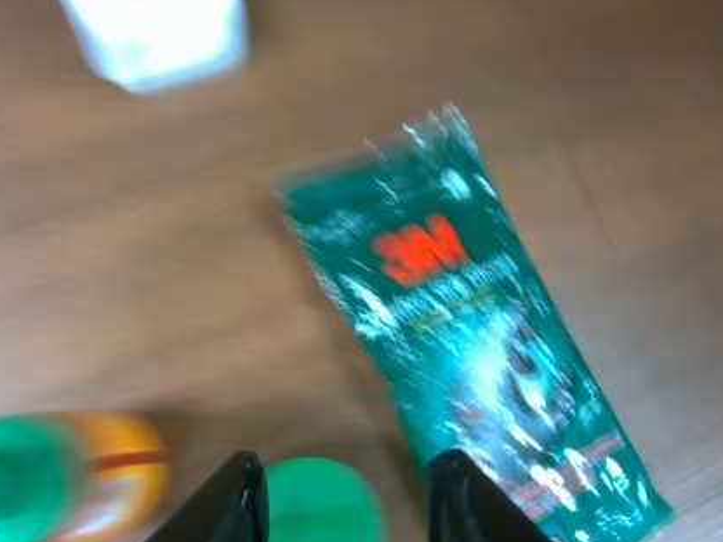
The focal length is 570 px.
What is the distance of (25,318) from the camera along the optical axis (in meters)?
0.312

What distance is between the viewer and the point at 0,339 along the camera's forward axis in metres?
0.307

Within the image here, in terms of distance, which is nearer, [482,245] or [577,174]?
[482,245]

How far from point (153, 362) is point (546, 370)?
0.764ft

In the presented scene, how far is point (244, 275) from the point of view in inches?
13.55

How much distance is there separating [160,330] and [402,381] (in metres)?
0.142

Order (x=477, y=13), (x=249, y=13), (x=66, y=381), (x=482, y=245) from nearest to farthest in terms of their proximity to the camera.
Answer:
1. (x=66, y=381)
2. (x=482, y=245)
3. (x=249, y=13)
4. (x=477, y=13)

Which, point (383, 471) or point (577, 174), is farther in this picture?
point (577, 174)

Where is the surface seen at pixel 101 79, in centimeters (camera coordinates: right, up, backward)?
(-17.0, 12.5, -36.6)

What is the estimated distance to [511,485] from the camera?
1.045ft

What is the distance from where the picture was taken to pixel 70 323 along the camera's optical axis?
0.316 metres

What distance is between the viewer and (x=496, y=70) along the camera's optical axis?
0.431 metres

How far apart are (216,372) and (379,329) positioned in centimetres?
9.7

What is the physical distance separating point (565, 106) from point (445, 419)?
0.857 ft

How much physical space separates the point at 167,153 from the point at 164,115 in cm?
2.8

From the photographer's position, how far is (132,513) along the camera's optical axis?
0.262 m

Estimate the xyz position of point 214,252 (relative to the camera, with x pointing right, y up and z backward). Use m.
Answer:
(-0.090, 0.011, -0.345)

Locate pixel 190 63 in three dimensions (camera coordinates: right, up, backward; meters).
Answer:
(-0.115, 0.140, -0.379)

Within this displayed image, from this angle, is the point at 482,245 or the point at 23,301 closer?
the point at 23,301

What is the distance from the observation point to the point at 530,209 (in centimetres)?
39.8

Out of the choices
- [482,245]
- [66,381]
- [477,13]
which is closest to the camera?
[66,381]

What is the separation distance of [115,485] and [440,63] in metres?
0.351

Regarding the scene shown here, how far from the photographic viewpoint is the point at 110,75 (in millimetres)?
358
